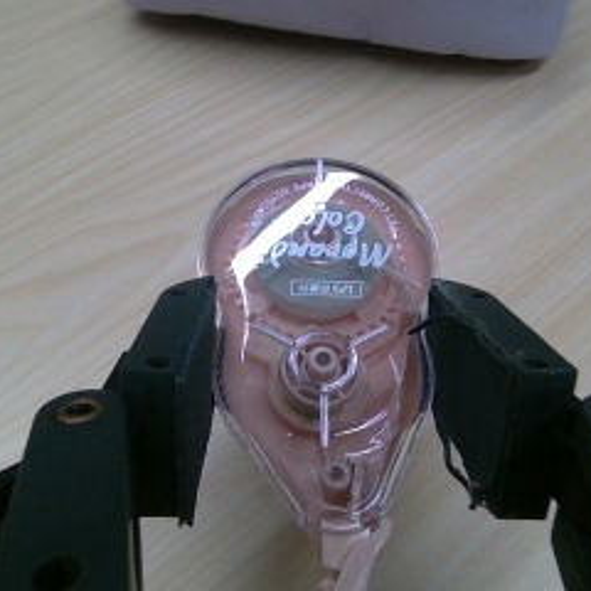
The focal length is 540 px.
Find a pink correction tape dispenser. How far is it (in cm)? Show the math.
Position in the image: (318, 240)
Endpoints: (217, 375), (427, 375)
Size in the image = 427 - 217 = 210 px
Physical size ≈ 3.6 cm
Distance from the camera = focal length × physical size / size in the image = 540 × 3.6 / 210 = 9.3 cm
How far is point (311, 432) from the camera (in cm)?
8.5
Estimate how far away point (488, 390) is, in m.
0.076
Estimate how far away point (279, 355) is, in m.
0.090
